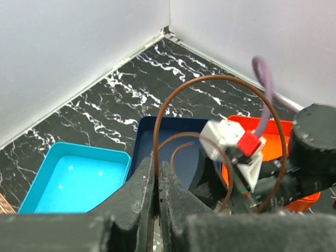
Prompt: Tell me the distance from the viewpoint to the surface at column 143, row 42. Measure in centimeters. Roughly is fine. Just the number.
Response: 89

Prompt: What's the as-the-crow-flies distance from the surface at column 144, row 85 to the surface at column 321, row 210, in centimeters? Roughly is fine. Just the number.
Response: 52

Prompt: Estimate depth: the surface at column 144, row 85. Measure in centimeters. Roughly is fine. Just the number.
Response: 78

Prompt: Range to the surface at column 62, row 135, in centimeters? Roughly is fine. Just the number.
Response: 69

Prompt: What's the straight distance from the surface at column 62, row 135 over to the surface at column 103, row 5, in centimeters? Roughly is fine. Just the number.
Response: 35

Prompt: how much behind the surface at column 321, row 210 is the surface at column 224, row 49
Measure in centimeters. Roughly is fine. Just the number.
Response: 27

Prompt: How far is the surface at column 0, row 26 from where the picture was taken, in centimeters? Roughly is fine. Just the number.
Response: 55

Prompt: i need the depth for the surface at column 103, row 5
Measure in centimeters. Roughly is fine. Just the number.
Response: 71

